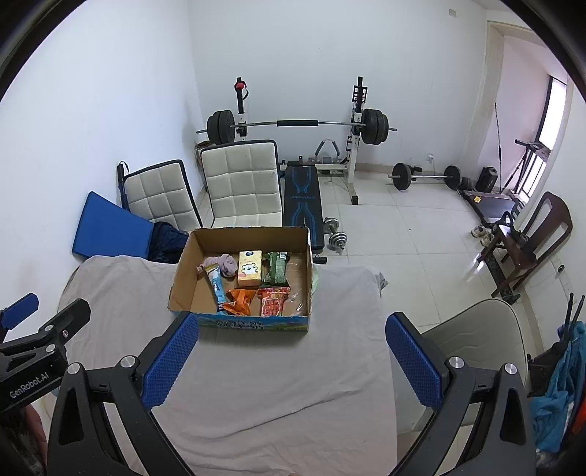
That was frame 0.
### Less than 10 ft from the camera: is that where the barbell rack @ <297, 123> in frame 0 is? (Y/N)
Y

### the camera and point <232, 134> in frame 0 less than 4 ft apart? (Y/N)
N

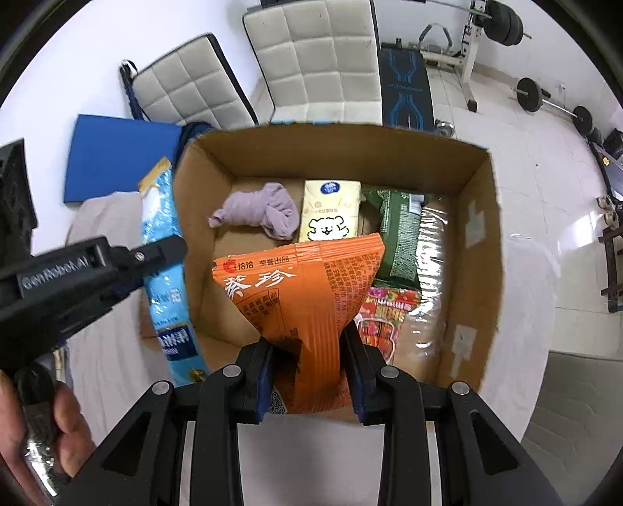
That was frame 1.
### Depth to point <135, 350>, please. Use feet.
1.1

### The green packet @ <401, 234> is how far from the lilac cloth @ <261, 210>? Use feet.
0.5

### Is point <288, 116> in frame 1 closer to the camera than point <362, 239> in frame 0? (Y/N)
Y

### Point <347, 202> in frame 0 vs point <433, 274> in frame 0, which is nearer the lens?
point <433, 274> in frame 0

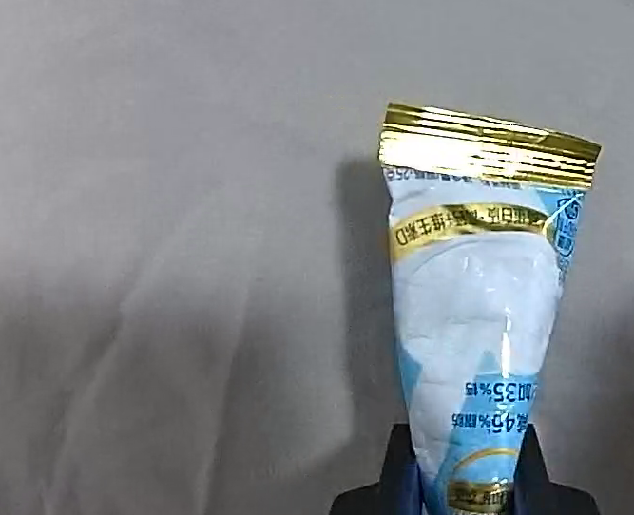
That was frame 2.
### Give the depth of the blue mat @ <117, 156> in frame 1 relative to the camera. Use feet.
1.7

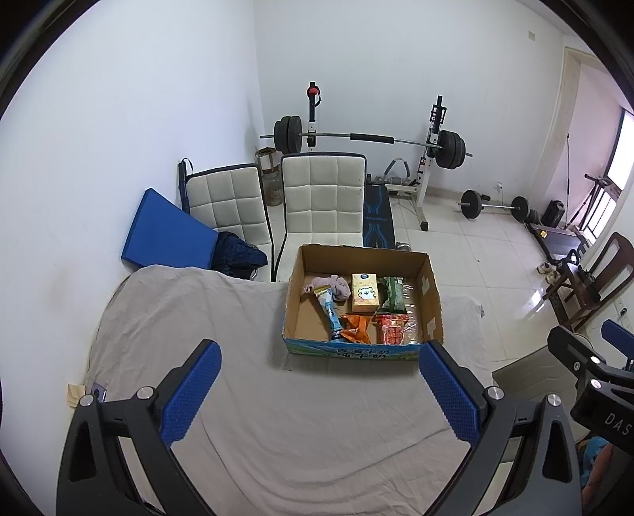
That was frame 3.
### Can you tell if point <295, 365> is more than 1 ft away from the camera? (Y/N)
Y

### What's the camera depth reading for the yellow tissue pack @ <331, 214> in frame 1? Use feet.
0.8

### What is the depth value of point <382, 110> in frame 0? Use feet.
5.6

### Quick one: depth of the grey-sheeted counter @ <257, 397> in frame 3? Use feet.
1.5

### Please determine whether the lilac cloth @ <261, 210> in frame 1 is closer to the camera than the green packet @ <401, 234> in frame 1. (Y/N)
N

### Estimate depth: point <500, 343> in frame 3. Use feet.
3.9

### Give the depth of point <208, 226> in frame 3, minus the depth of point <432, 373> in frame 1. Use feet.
2.9

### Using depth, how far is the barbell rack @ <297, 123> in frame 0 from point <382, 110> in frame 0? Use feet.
2.9

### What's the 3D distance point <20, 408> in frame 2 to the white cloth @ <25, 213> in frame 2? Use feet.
0.1

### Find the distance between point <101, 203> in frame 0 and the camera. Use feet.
2.4

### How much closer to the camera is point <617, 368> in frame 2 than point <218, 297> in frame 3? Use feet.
1.7

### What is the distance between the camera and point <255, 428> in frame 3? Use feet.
1.4

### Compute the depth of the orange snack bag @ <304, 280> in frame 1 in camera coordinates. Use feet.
0.3

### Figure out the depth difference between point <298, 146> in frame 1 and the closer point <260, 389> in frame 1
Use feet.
0.6

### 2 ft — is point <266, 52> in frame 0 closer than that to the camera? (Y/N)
N

